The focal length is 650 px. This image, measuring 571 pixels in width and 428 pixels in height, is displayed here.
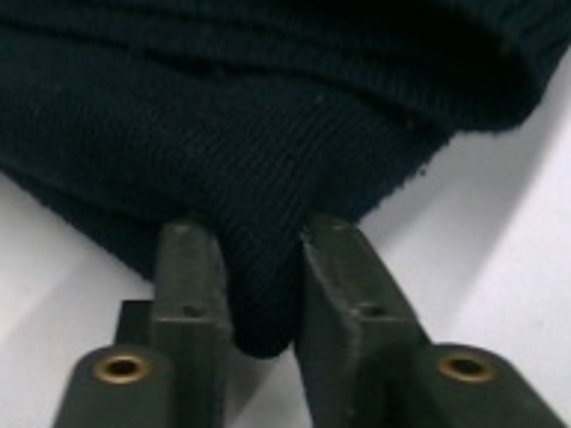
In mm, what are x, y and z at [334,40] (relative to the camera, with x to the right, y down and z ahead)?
(7, -27, 105)

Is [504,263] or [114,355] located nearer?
[114,355]

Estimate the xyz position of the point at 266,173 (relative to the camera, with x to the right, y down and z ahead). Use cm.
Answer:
(-0.3, -0.6, 9.5)

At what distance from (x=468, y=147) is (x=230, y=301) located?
89 mm

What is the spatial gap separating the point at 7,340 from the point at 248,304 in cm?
5.5

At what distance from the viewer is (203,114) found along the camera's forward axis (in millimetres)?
98

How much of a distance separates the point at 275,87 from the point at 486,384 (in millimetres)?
55

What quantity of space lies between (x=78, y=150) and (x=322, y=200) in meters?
0.039

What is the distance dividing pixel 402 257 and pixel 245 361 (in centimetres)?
4.3

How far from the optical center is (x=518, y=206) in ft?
0.504

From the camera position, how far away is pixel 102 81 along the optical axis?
0.100m

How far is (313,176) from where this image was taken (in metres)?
0.099

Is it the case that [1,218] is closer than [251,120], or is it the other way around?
[251,120]

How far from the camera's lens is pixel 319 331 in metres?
0.084

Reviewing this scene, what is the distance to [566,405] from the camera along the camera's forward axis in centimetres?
12.9

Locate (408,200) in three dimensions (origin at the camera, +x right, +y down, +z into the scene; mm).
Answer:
(27, -3, 150)

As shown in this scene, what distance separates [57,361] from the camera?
0.382ft

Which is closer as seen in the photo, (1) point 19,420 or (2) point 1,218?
(1) point 19,420

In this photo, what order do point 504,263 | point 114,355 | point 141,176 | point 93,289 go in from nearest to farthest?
point 114,355 < point 141,176 < point 93,289 < point 504,263

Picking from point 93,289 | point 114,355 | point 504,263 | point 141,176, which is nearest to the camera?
point 114,355

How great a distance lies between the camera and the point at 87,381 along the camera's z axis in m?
0.063

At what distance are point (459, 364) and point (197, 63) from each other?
62mm

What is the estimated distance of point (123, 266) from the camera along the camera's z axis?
0.411 ft
